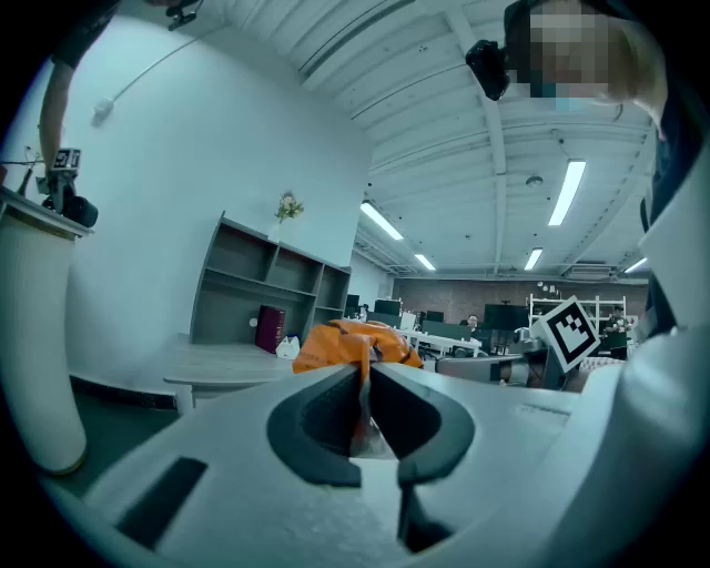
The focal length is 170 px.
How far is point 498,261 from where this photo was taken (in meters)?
3.374

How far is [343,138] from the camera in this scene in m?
1.254

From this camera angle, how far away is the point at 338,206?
1.283 metres

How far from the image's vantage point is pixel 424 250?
4.055 m

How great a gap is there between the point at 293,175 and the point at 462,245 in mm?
3693

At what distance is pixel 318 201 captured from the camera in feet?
3.718

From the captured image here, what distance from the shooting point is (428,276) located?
474.2 centimetres

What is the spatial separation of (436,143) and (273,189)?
1.798 meters

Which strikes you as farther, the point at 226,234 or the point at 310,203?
the point at 310,203

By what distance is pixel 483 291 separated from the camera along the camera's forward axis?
4159 millimetres

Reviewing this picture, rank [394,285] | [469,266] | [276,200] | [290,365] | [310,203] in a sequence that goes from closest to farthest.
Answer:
[290,365] < [276,200] < [310,203] < [469,266] < [394,285]

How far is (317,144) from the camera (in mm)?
1066

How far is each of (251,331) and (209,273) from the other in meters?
0.379

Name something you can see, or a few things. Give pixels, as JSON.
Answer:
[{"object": "pack", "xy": [353, 342]}]

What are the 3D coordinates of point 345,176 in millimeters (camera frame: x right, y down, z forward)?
(-100, -928, 1314)

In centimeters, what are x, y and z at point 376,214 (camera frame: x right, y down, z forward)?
(28.6, -100.7, 234.2)

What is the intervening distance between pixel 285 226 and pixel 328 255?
0.383 m
